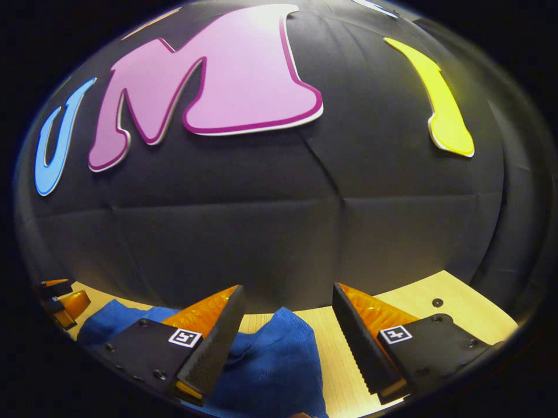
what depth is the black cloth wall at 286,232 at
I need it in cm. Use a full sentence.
In this image, the depth of the black cloth wall at 286,232 is roughly 21.4 centimetres.
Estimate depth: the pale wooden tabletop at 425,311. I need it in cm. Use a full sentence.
The pale wooden tabletop at 425,311 lies at roughly 20.0 centimetres from the camera.
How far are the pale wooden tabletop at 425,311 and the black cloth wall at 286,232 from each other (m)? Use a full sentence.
The 3D distance between the pale wooden tabletop at 425,311 and the black cloth wall at 286,232 comes to 0.303 metres.
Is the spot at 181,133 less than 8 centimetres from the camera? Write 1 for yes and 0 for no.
0
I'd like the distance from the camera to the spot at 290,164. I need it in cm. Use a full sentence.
Measured from the camera, the spot at 290,164 is 18.7 centimetres away.
